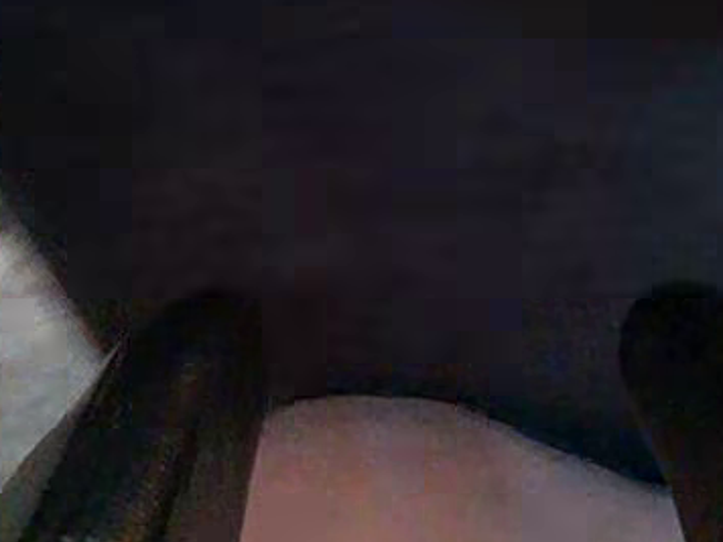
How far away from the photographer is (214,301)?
0.093 m

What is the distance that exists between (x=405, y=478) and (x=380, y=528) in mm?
15

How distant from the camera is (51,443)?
0.070 meters

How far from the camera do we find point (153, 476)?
0.214 feet

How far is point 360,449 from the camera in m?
0.226

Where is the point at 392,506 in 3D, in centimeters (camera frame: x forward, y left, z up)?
(21.5, -0.9, -6.1)

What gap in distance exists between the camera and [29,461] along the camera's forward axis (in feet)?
0.226

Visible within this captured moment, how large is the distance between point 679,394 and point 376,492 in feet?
0.463

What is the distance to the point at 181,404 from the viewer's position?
7.2 cm

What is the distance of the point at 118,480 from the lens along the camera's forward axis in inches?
2.54

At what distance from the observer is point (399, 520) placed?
21.3cm

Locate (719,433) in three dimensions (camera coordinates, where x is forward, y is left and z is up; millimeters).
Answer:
(76, -34, -15)

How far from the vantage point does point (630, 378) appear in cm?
10.4

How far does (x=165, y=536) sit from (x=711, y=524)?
52 mm

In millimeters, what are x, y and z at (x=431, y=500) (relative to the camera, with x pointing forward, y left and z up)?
(217, -19, -60)
